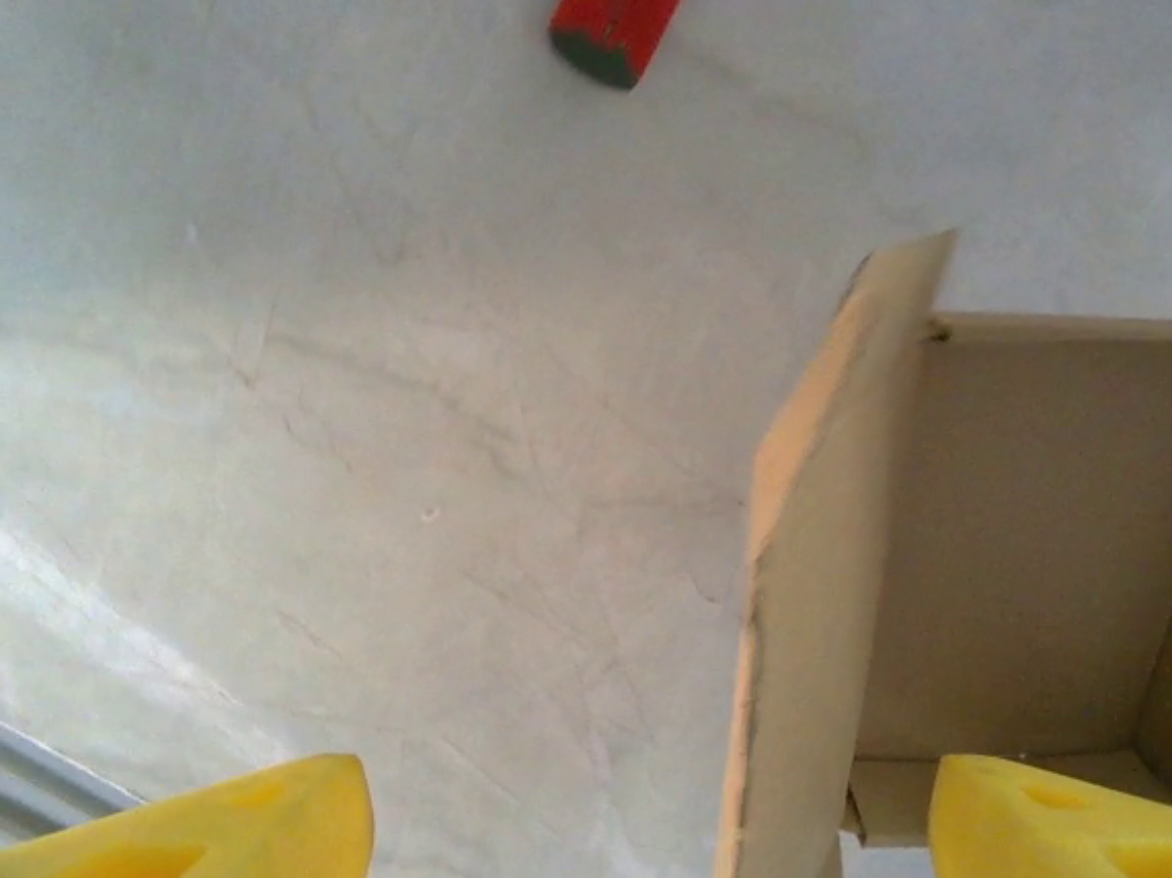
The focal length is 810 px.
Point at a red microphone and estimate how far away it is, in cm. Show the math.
Position in the image: (608, 40)
Opposite edges: (555, 45), (655, 45)
Span in pixels = 655 - 555 = 100 px
Actual span ≈ 3.8 cm
Distance = focal length · actual span / span in pixels = 810 · 3.8 / 100 = 30.8 cm
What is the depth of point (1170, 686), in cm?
33.2
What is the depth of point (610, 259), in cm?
35.0
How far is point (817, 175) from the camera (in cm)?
38.5
